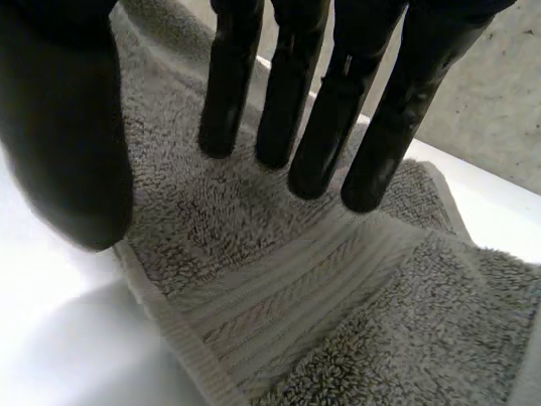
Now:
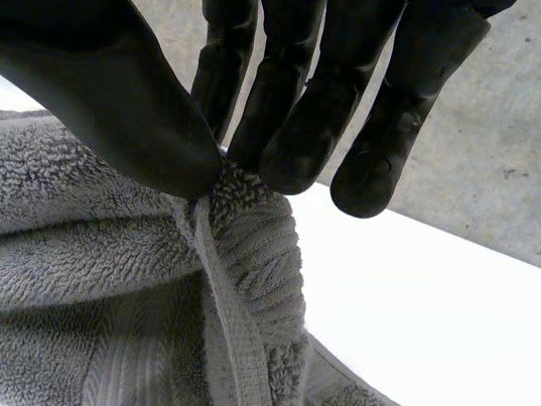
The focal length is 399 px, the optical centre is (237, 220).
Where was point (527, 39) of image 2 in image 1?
out of view
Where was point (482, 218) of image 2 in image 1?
out of view
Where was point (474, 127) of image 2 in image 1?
out of view
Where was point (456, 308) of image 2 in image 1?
out of view
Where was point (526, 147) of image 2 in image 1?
out of view
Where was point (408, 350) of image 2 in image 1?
out of view
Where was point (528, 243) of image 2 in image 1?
out of view
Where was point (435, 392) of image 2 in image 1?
out of view
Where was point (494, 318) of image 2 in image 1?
out of view
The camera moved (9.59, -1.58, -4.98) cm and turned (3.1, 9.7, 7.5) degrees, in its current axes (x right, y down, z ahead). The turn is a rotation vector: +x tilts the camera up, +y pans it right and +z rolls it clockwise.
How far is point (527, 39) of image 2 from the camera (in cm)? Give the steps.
Same point in image 1: out of view, so can't triangulate
Depth ≈ 48.6 cm
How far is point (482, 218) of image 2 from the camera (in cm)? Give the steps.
Same point in image 1: out of view, so can't triangulate
Depth ≈ 56.1 cm
